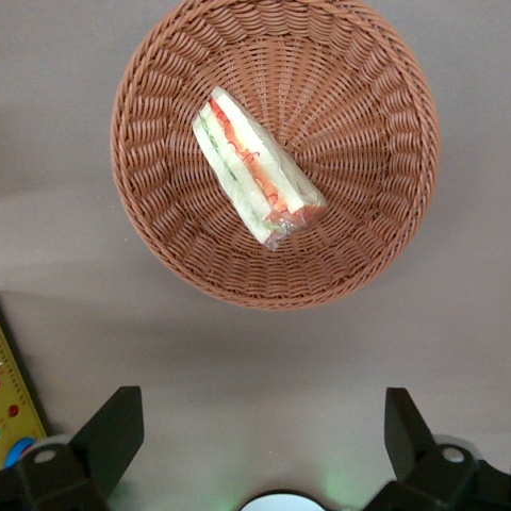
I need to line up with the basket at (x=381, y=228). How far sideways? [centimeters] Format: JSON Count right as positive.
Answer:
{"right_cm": 9.8}
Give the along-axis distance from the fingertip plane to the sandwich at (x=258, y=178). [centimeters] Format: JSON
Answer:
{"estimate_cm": 17.5}
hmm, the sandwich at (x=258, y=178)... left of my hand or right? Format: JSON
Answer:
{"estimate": "left"}
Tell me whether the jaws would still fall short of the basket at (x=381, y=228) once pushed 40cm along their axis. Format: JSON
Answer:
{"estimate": false}
